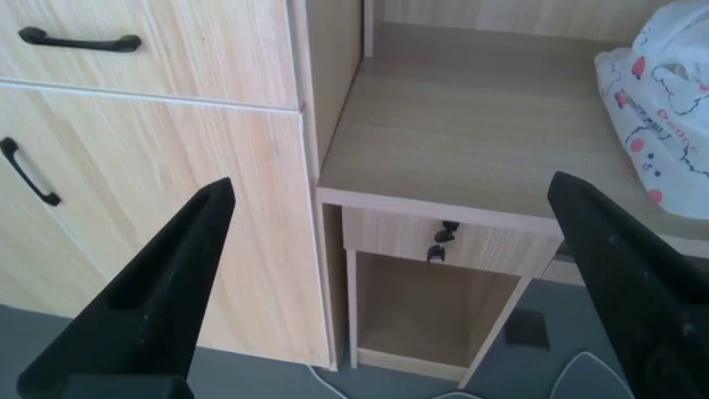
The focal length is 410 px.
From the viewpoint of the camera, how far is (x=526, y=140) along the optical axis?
52.6 centimetres

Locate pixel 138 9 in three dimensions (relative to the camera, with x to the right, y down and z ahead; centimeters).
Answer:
(-18.7, -16.5, 34.8)

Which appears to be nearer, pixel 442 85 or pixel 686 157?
pixel 686 157

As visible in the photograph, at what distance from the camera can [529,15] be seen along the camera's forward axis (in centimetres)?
67.8

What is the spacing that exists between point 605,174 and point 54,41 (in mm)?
608

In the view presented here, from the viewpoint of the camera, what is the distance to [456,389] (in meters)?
0.932

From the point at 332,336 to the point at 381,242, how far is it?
322 millimetres

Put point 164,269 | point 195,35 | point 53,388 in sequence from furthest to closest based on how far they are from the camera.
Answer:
point 195,35
point 164,269
point 53,388

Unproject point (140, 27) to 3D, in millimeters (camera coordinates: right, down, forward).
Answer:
(-193, -154, 359)

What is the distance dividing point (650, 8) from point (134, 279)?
82.1 centimetres

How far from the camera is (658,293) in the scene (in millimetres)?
84

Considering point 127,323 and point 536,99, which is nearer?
point 127,323

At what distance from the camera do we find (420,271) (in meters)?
0.999

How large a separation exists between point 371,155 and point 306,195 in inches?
3.82

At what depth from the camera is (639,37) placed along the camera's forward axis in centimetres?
51.0

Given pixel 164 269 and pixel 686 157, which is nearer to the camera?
pixel 164 269

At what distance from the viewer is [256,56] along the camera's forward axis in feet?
1.188

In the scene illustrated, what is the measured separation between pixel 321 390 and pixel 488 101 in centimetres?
73.6

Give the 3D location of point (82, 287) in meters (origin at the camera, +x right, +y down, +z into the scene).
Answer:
(-0.552, 0.179, 0.798)

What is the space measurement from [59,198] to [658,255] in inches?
27.08

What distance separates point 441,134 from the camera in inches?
21.00

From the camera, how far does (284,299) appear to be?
0.686 metres

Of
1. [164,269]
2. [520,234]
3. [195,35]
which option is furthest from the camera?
[520,234]
